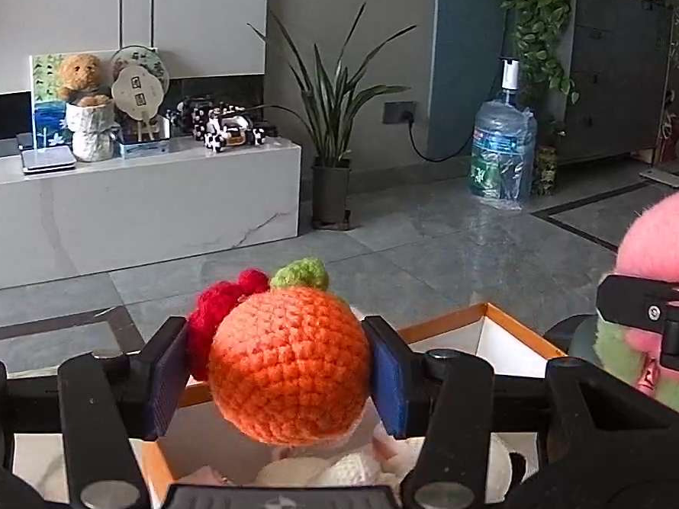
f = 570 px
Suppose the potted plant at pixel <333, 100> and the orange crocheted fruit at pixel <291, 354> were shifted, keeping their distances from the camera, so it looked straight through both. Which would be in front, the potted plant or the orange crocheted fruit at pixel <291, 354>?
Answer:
The orange crocheted fruit
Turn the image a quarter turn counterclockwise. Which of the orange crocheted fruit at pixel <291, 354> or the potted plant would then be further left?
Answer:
The potted plant
